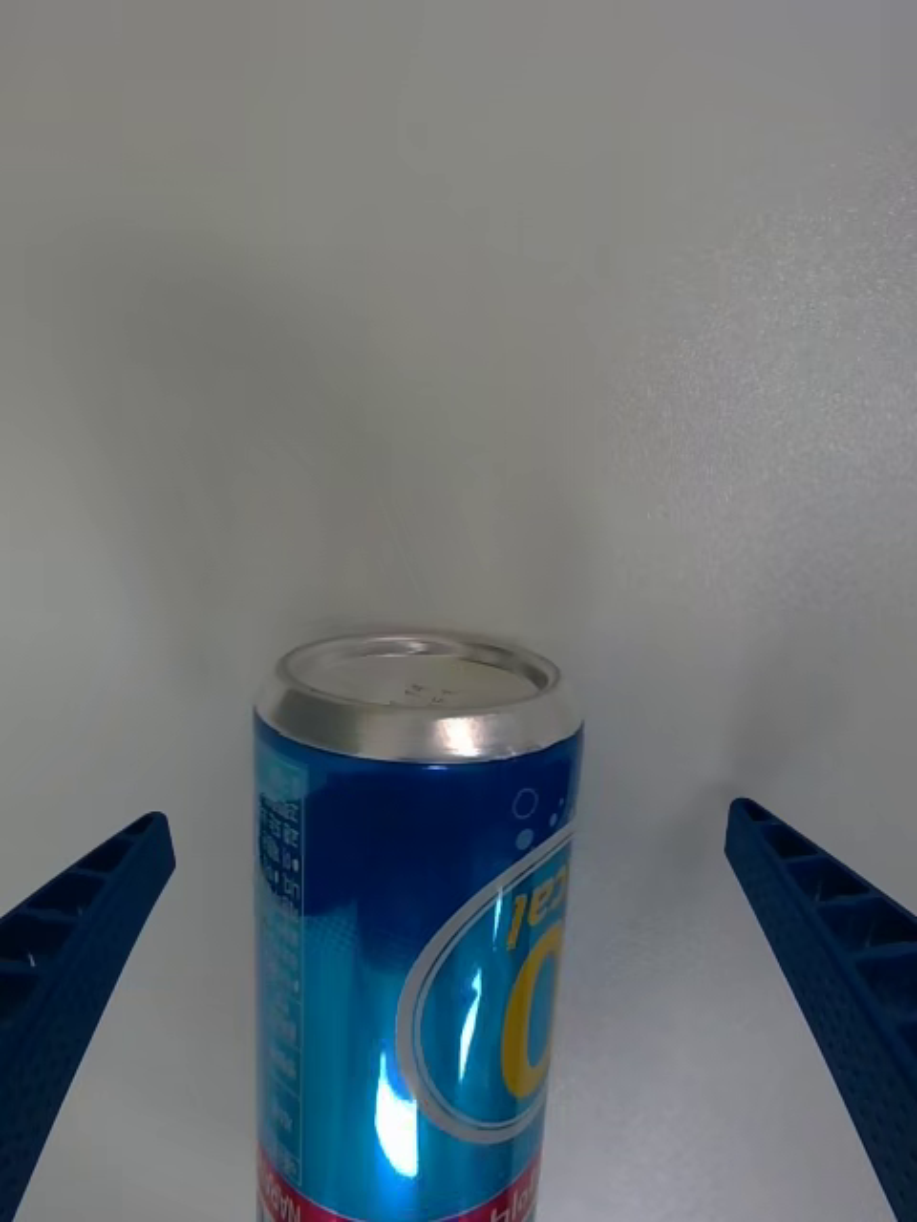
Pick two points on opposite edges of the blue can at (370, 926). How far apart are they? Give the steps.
Real size ≈ 4.8 cm
Endpoints: (256, 926), (564, 926)
Apparent size = 564 - 256 = 308 px
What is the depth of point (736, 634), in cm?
13.7
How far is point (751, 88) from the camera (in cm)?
12.1
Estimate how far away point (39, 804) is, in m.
0.171
